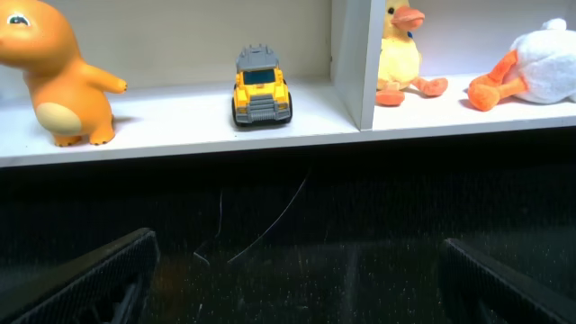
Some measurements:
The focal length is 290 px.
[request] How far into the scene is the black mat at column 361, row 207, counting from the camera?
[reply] I'd estimate 34.1 cm.
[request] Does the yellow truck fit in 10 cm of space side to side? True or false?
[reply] True
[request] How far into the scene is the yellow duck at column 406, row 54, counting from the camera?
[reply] Looks like 33.8 cm.
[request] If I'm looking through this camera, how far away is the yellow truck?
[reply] Maybe 30.6 cm.
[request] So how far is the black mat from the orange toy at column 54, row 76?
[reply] approx 34.5 cm
